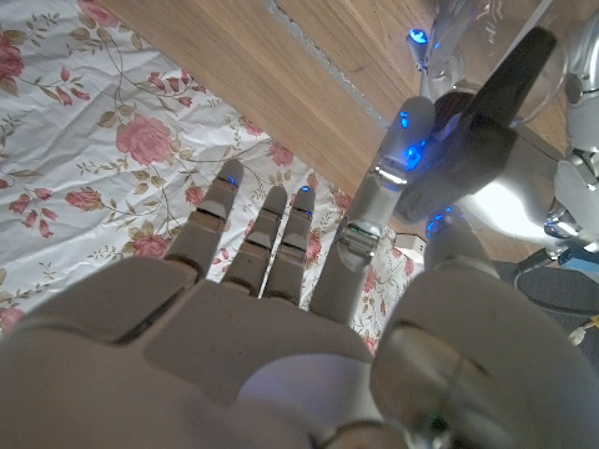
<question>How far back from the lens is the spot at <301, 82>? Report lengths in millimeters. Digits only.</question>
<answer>432</answer>
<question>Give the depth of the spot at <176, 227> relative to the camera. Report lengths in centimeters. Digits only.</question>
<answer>51.9</answer>
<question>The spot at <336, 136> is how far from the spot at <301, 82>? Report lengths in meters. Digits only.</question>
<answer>0.123</answer>
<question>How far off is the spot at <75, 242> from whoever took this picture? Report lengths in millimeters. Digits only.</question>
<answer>442</answer>
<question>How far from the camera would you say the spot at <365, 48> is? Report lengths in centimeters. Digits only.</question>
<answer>33.5</answer>
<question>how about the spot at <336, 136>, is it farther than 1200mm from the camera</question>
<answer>No.</answer>
